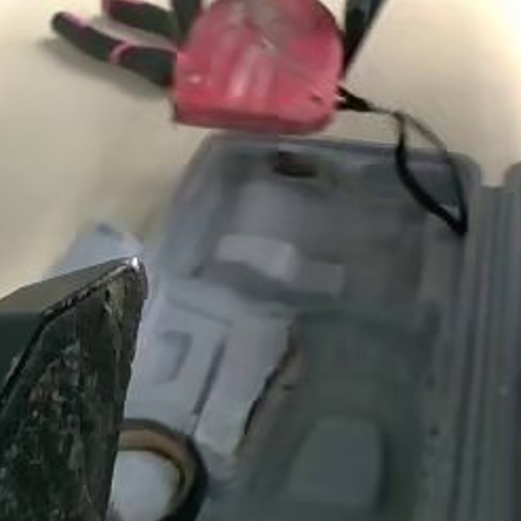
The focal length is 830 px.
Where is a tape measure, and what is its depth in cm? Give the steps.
Position in the image: (258, 58)
Endpoints: (177, 51), (343, 63)
Size in pixels = sqrt((343 - 177)^2 + (63 - 51)^2) = 166 px
True size: about 5.9 cm
Depth = focal length * true size / size in pixels = 830 * 5.9 / 166 = 29.5 cm
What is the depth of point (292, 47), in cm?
29.4
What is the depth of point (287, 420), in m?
0.24
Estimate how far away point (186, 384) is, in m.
0.25
